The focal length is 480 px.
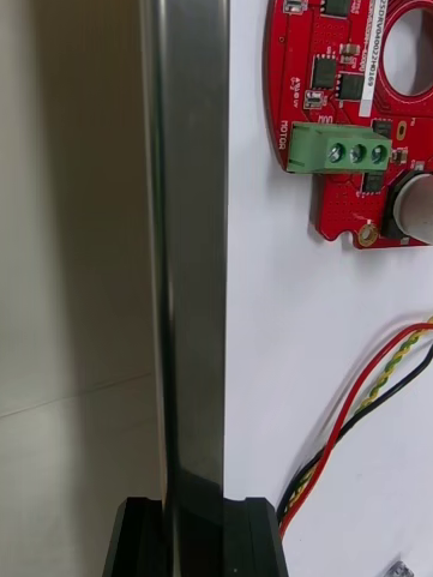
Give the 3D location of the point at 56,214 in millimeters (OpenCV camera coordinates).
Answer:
(-34, -16, 100)

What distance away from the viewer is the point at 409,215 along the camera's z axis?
14.2 centimetres

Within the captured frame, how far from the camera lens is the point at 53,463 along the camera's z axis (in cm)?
12.0

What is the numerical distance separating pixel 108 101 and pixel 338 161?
65 mm

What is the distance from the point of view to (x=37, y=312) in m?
0.105

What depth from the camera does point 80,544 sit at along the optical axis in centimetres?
13.3

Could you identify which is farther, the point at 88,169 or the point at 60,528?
the point at 60,528

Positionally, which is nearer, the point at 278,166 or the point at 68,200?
the point at 68,200

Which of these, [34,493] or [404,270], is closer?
[34,493]

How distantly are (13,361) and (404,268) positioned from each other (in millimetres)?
130

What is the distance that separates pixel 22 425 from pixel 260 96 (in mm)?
101

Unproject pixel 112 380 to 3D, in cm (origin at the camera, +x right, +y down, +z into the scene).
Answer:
(-2.7, 2.4, 12.0)

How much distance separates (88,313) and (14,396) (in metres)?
0.026

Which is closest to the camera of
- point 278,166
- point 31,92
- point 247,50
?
point 31,92

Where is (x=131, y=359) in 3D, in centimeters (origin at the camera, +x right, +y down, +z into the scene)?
(-2.2, 1.8, 12.1)

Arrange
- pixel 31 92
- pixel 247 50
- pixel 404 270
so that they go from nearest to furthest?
pixel 31 92
pixel 247 50
pixel 404 270

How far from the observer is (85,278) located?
0.354 ft

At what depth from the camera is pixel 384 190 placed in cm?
14.4

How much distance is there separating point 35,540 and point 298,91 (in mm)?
138

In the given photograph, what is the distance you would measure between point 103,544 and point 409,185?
14.0 cm

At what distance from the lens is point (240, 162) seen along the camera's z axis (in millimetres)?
128

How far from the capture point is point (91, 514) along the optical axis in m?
0.132

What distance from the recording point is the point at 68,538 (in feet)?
0.428
